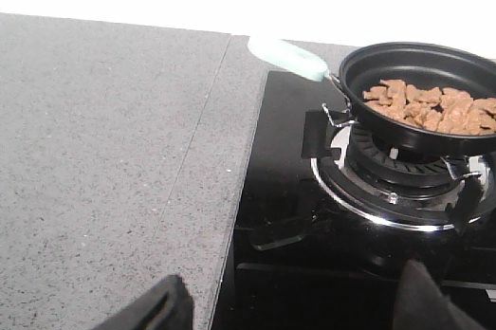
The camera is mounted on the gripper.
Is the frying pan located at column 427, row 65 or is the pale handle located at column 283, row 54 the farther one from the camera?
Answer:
frying pan
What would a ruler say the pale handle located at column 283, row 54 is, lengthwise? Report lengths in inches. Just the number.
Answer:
2.6
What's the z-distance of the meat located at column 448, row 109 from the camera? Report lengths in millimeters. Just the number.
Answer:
392
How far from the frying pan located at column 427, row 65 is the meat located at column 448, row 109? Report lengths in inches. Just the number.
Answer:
3.4
